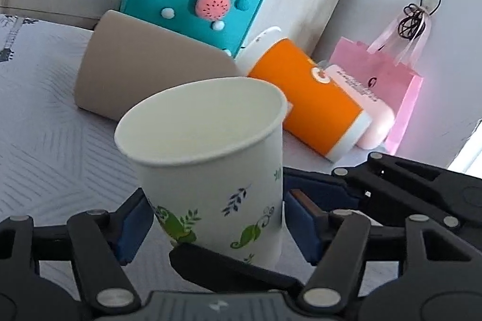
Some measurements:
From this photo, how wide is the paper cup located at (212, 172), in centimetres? 5.0 cm
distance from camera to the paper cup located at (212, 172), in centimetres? 10.2 cm
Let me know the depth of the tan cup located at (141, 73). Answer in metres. 0.220 m
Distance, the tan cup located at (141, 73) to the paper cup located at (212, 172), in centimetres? 13.3 cm
